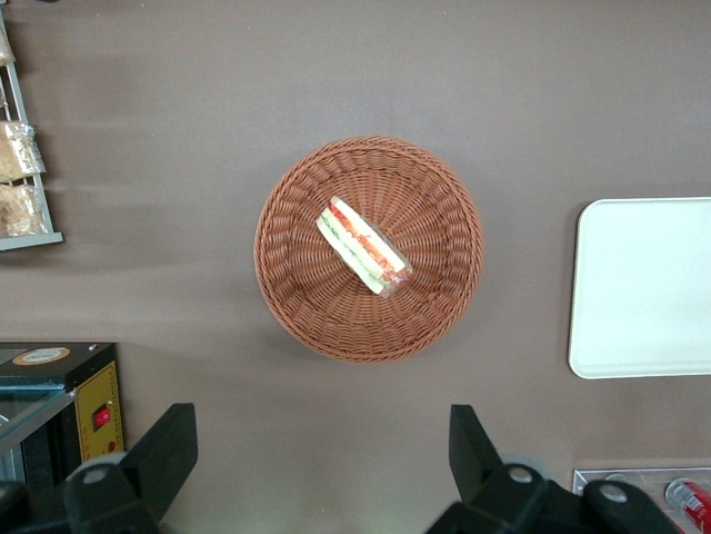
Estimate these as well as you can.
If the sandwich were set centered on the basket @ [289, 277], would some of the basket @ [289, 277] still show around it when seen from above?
Yes
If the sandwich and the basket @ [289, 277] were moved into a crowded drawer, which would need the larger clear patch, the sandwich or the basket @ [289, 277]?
The basket
